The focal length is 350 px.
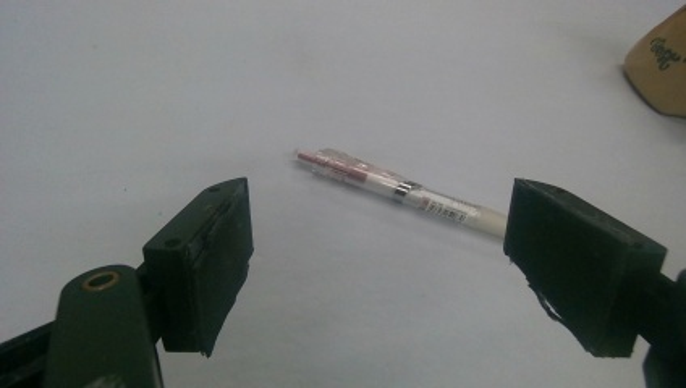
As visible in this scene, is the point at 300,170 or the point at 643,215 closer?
the point at 300,170

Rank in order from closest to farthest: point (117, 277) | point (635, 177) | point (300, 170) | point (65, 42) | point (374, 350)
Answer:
point (117, 277)
point (374, 350)
point (300, 170)
point (65, 42)
point (635, 177)

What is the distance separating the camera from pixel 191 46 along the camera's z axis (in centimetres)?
22.4

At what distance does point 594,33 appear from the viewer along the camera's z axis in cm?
36.2

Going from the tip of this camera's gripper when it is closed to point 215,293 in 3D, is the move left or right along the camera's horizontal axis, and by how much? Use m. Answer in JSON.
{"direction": "left", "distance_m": 0.037}

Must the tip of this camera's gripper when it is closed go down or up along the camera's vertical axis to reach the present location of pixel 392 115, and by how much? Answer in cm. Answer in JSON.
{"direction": "up", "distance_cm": 5.1}

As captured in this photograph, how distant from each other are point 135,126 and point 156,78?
3.9cm

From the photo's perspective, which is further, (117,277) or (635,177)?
(635,177)

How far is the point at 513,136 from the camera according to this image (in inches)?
9.12

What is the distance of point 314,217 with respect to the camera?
6.56 inches

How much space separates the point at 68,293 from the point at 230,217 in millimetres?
33

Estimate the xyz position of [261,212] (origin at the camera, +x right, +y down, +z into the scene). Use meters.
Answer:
(-0.038, 0.008, 0.163)

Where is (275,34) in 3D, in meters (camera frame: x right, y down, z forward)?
(-0.048, -0.114, 0.249)

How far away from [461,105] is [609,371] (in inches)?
6.60

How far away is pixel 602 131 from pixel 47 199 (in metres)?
0.337

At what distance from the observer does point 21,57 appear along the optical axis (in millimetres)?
191

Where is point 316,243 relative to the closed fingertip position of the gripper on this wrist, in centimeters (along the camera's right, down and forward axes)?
(-2.2, 2.0, 4.7)

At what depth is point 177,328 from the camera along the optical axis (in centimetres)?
6.9

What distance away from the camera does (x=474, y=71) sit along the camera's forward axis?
27.0 centimetres

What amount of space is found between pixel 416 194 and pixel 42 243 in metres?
0.161

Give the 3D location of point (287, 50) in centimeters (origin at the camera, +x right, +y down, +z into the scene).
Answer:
(-3.8, -9.8, 23.9)

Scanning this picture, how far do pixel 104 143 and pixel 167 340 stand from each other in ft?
0.456

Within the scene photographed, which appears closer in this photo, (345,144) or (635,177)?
(345,144)

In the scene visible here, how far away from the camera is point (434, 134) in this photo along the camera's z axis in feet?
0.713

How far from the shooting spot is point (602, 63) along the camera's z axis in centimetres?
32.3

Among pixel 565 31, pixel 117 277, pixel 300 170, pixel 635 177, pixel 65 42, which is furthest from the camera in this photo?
pixel 565 31

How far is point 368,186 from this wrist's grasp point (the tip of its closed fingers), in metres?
0.068
